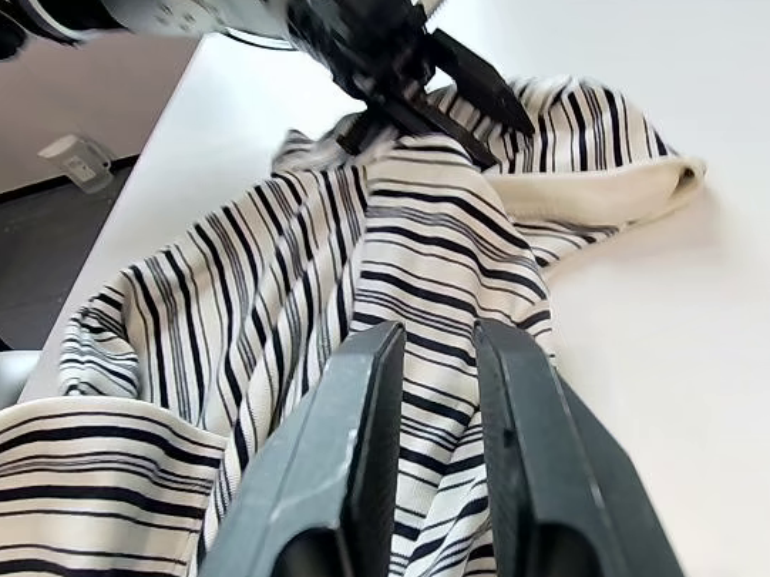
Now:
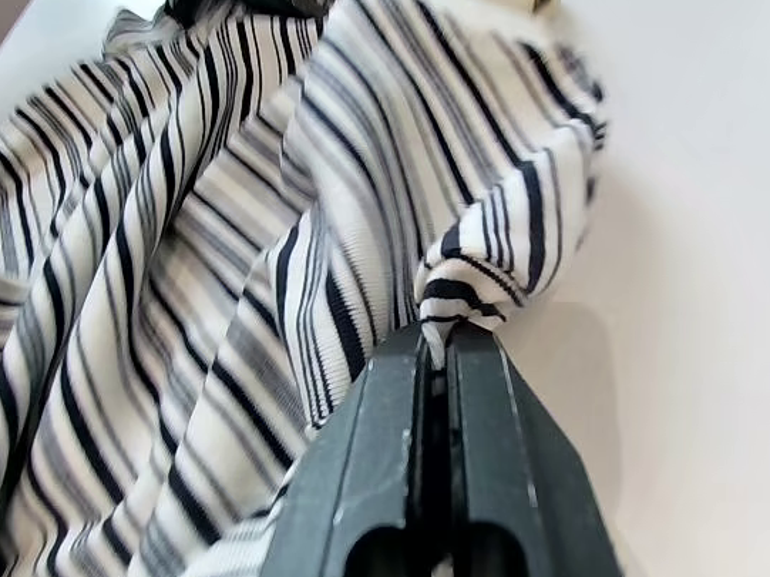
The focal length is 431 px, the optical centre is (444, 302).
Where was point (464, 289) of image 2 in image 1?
moved
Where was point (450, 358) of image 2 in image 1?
on the gripper
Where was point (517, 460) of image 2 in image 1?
on the gripper
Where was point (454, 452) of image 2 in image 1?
on the gripper
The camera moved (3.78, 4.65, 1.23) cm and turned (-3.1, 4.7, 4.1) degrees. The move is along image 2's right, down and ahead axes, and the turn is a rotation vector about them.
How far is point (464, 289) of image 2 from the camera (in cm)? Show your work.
In image 1: it moved, so can't triangulate
Depth ~ 8.8 cm
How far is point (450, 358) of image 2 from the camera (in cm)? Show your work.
In image 1: it moves with the camera, so can't triangulate
Depth ~ 7.8 cm
